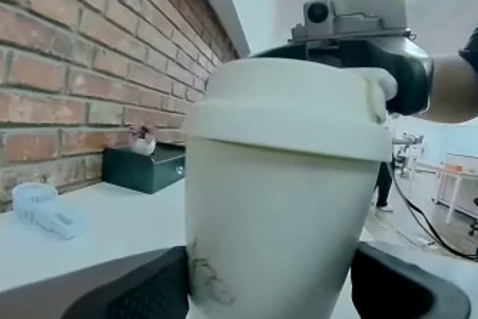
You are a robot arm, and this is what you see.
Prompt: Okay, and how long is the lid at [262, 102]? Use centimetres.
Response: 5.8 centimeters.

